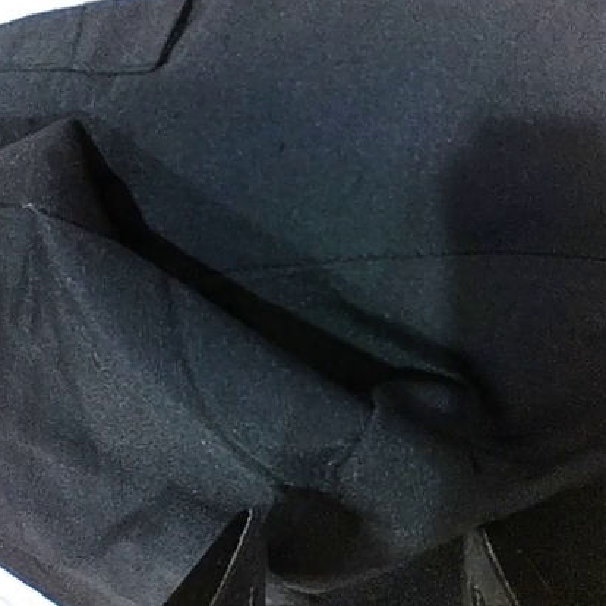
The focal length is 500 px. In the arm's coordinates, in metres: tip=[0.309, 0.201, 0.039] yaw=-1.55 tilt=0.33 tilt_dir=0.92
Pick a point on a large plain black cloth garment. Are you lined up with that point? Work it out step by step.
Large plain black cloth garment: at (319, 278)
Spot straight below the gripper: (369, 517)
Error right in the picture ≈ -0.012 m
Error up in the picture ≈ 0.049 m
Picture right, in the arm's axes = (cos(yaw), sin(yaw)) = (cos(-1.55), sin(-1.55)) = (0.021, -1.000)
Picture up, in the arm's axes = (-sin(yaw), cos(yaw)) = (1.000, 0.021)
Move = error right × picture right + error up × picture up = -0.012 × (0.021, -1.000) + 0.049 × (1.000, 0.021) = (0.049, 0.013) m
New position = tip + move = (0.309, 0.201) + (0.049, 0.013) = (0.358, 0.214) m
Distance to move = √(0.049² + 0.013²) = 0.051 m
Lined up (within 0.02 m)? 0.051 ≥ 0.02, so no
